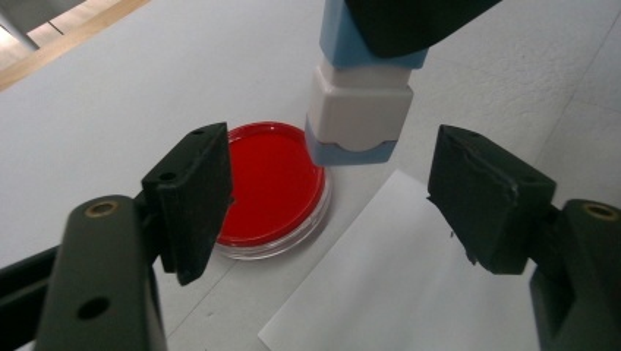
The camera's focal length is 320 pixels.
Measured in 3D, the distance from the point at 418,329 to the point at 438,225 is 48 mm.
Comparing how far the point at 145,70 and the point at 10,258 are from the camera, the farther is the point at 145,70.
The distance from the camera to the point at 438,225 is 151 mm.
Comparing how far the point at 251,318 and the point at 551,66 are from the camera, the nearer is the point at 251,318.
The image puts the point at 424,103 at a depth of 197 mm.
The camera depth at the point at 418,329 is 128 mm.
A string stretched from the point at 424,103 to the point at 551,66 would measure 84 mm.
